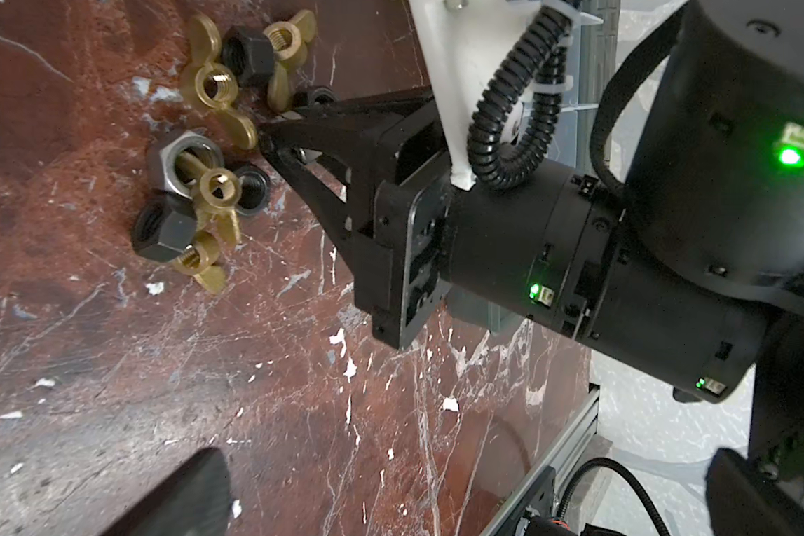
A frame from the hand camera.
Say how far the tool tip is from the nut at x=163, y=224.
5.5 in
